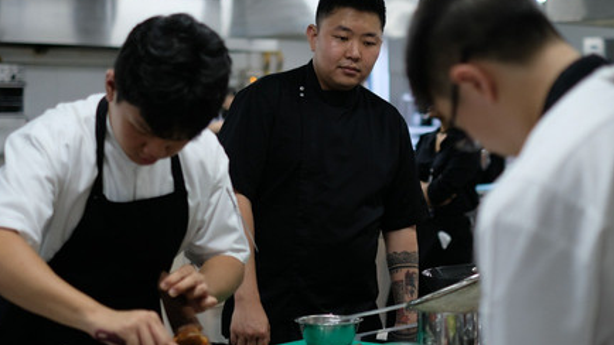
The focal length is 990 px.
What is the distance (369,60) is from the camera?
284 centimetres

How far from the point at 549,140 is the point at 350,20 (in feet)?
5.65

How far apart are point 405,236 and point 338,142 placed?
0.37 m

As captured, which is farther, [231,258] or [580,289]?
[231,258]

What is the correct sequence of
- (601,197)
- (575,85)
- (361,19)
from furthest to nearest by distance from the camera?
1. (361,19)
2. (575,85)
3. (601,197)

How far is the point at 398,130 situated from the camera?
116 inches

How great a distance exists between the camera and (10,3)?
326 inches

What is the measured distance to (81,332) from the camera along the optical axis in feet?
6.85

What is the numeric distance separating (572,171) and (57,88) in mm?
9005

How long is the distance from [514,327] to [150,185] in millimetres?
1148

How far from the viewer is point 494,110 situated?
50.2 inches

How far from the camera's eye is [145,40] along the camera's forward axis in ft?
5.87

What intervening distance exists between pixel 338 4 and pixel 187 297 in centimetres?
113

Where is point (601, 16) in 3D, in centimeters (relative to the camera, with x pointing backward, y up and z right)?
(-610, 98, 184)

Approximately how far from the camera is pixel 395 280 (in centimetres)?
292

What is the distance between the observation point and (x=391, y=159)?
2902 mm

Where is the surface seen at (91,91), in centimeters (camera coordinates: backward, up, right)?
(-977, 80, -211)

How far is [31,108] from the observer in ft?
31.2

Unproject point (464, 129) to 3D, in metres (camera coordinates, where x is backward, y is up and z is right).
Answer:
(-1.34, 0.06, 0.21)

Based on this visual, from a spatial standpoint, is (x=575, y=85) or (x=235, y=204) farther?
(x=235, y=204)

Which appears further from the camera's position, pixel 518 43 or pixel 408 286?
pixel 408 286

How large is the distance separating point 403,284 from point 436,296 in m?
0.93

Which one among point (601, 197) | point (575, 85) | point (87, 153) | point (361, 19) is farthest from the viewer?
point (361, 19)
